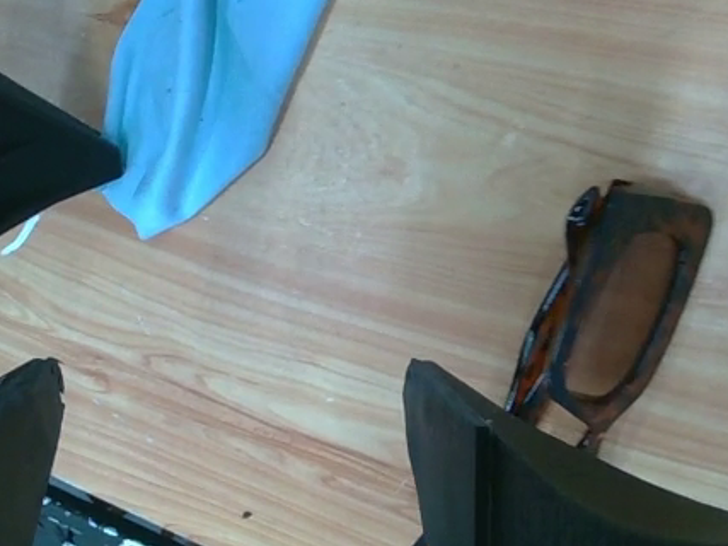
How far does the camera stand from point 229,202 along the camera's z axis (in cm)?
25.8

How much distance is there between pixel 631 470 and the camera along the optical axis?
24.1 centimetres

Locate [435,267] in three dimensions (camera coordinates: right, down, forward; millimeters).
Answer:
(22, -2, 243)

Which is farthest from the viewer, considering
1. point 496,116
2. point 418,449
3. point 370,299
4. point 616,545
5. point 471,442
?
point 370,299

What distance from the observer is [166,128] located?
25.3 cm

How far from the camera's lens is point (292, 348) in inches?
10.43

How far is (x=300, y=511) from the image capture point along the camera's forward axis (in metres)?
0.28

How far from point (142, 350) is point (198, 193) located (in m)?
0.07

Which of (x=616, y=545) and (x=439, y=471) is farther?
(x=439, y=471)

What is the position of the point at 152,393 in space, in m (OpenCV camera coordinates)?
(-0.086, 0.049, 0.288)

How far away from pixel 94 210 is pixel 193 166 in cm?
5.1

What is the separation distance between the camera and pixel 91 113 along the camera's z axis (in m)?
0.27

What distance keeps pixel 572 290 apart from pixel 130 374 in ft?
0.58

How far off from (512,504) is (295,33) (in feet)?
0.60

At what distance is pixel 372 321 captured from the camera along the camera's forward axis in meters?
0.25

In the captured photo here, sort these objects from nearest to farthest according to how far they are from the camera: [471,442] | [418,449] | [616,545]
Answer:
[616,545] < [471,442] < [418,449]

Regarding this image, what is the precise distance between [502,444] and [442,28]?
0.516ft

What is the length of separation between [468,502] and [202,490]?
20.9 centimetres

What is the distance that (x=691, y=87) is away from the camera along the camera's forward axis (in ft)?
0.69

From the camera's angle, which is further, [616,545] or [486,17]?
[486,17]

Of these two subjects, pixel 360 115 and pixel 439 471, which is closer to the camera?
pixel 439 471

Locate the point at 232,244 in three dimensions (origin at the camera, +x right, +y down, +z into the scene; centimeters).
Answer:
(-4.8, -1.0, 26.2)

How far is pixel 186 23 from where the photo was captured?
0.24 meters
